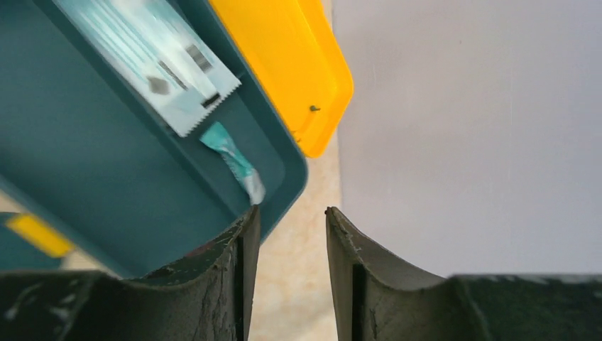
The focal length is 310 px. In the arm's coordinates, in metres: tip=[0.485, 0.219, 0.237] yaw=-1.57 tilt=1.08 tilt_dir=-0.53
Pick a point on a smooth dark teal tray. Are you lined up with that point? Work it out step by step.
Smooth dark teal tray: pixel (130, 187)
Where the gripper would land, going straight down: (194, 199)
Offset right in the image: about -0.043 m
Offset up in the image: about 0.009 m
Image right, in the arm's axes = (cos(yaw), sin(yaw)) = (cos(-1.57), sin(-1.57)) = (0.001, -1.000)
Image up, in the arm's axes = (-sin(yaw), cos(yaw)) = (1.000, 0.001)
Move = offset right * image right + offset up * image up = -0.043 * (0.001, -1.000) + 0.009 * (1.000, 0.001) = (0.009, 0.043) m
Target = tip + move = (0.485, 0.219) + (0.009, 0.043) = (0.494, 0.262) m
Distance to move = sqrt(0.009^2 + 0.043^2) = 0.044 m
Lined up (within 0.02 m)? 0.044 >= 0.02, so no
